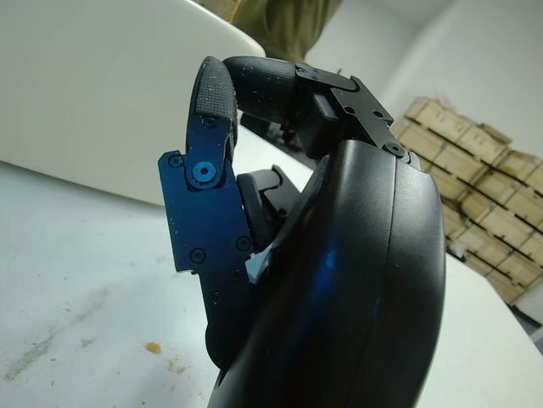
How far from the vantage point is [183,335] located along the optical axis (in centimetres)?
15.7

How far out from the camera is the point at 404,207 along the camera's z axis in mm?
62

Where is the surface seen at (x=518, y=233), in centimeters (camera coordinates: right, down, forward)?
(224.1, 28.2, 220.3)

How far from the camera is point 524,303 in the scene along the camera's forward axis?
232.7 cm

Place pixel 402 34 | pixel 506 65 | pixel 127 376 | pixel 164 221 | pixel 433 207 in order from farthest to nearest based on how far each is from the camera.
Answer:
pixel 402 34 → pixel 506 65 → pixel 164 221 → pixel 127 376 → pixel 433 207

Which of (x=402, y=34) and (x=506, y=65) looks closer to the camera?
(x=506, y=65)

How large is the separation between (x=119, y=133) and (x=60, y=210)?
69 mm

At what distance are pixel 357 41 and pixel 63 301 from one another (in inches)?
133.46

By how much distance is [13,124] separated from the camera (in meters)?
0.169

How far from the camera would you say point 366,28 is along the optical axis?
107.14 inches

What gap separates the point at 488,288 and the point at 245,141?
0.628m

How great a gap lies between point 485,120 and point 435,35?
91.9 centimetres

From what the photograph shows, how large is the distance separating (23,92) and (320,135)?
0.631 ft

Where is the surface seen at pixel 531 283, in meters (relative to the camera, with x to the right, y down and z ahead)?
(2.431, 0.747, 2.249)

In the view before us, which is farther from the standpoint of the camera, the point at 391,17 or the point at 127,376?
the point at 391,17

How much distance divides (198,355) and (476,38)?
325.0cm

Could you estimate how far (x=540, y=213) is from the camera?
2.085m

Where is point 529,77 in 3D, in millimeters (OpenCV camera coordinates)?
(2334, -1084, 2155)

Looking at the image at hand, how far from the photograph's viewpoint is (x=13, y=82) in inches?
6.12

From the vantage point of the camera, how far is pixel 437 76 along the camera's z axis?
7.913ft

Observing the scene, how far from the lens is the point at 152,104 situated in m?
0.183

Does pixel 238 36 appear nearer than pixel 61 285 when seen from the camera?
No

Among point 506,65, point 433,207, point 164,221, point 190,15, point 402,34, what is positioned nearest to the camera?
point 433,207
